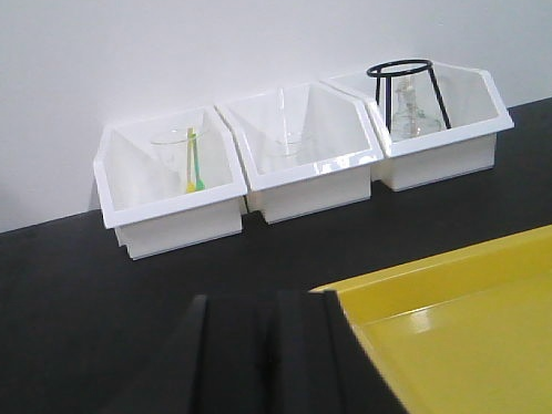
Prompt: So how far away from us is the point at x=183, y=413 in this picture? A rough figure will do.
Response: 74 mm from the camera.

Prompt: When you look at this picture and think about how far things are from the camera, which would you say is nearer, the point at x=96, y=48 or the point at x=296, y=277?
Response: The point at x=296, y=277 is closest.

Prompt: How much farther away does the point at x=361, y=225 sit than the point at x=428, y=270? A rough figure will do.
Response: The point at x=361, y=225 is 157 mm farther back.

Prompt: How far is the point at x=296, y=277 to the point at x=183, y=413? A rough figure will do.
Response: My estimate is 435 mm.

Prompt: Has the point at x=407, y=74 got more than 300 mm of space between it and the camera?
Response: Yep.

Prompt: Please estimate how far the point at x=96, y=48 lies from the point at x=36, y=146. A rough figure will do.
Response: Around 155 mm, point to point.

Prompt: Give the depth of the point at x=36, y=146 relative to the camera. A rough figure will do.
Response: About 726 mm.

